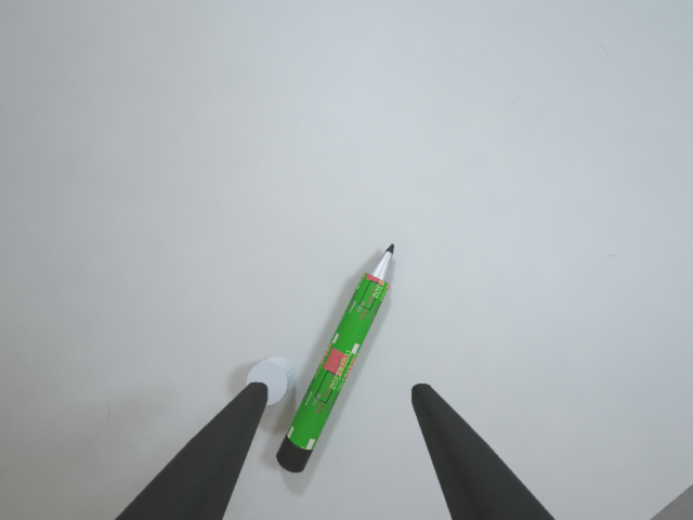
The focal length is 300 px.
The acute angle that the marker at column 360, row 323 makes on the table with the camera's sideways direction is 64°.
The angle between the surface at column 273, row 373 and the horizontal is 0°.
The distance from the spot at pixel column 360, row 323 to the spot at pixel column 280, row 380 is 4.9 cm.
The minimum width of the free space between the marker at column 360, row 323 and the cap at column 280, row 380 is 0.9 cm.
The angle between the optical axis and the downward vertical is 11°.
